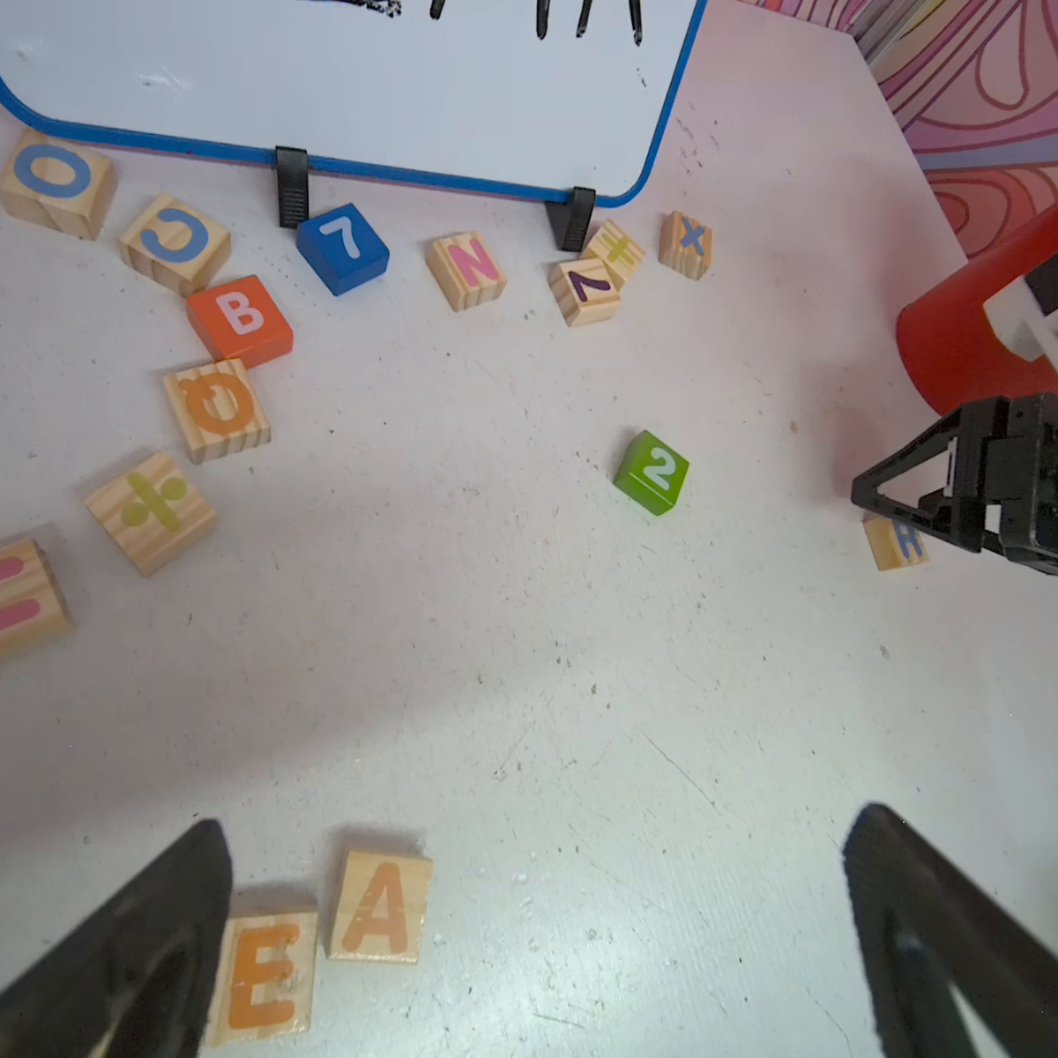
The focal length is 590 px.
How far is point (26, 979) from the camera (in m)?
0.069
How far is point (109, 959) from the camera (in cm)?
7.3
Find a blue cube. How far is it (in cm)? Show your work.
Pixel: (345, 251)
Edges: (315, 269), (370, 227)
Apparent size = sqrt((370 - 315)^2 + (269 - 227)^2) = 69 px
Physical size ≈ 3.2 cm
Depth = focal length * physical size / apparent size = 590 * 3.2 / 69 = 27.4 cm
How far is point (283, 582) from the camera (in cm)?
22.6
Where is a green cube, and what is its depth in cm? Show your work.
Pixel: (650, 472)
Edges: (625, 454), (680, 493)
Apparent size = sqrt((680 - 625)^2 + (493 - 454)^2) = 67 px
Physical size ≈ 3.3 cm
Depth = focal length * physical size / apparent size = 590 * 3.3 / 67 = 29.1 cm
